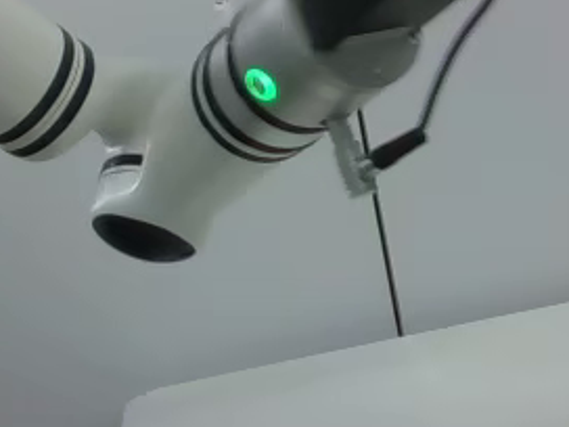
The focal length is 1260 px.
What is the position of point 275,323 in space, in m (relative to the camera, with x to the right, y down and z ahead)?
(-0.006, 0.075, 0.871)

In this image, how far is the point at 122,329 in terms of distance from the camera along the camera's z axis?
863mm

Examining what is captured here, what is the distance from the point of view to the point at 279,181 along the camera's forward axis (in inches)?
33.70

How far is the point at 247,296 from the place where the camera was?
867mm

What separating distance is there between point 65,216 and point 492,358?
0.295 m

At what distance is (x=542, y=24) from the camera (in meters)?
0.851

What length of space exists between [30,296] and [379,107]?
267mm

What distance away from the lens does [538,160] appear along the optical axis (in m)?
0.865

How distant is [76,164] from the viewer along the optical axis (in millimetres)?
841

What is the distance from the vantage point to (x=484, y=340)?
81.4cm

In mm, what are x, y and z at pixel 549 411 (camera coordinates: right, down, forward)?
(140, 104, 674)

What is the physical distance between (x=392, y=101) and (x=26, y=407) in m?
0.323

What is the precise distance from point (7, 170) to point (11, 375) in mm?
140

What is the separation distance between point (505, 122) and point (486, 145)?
0.79 inches

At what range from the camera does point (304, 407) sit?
753mm

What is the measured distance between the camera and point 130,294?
0.860m

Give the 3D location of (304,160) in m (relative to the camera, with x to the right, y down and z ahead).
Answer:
(0.013, -0.036, 0.854)

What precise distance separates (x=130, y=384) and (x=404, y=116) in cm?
26.1
